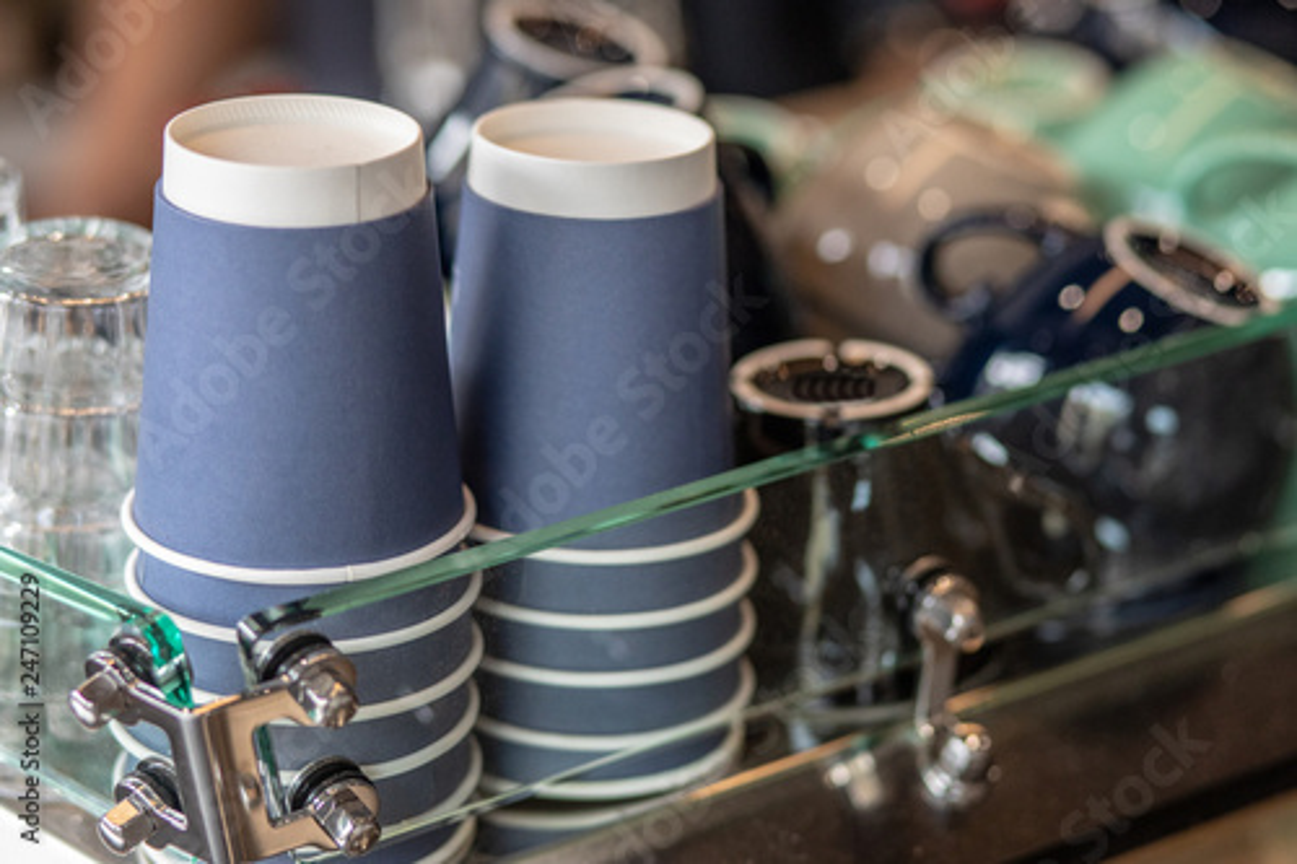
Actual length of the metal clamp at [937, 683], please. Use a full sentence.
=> The longest side of the metal clamp at [937, 683] is approximately 7.6 centimetres.
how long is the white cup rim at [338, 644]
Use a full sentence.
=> In the real world, the longest dimension of the white cup rim at [338, 644] is about 8.5 centimetres.
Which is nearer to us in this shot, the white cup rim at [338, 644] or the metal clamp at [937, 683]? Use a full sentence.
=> Of the white cup rim at [338, 644] and the metal clamp at [937, 683], the lower depth value goes to the white cup rim.
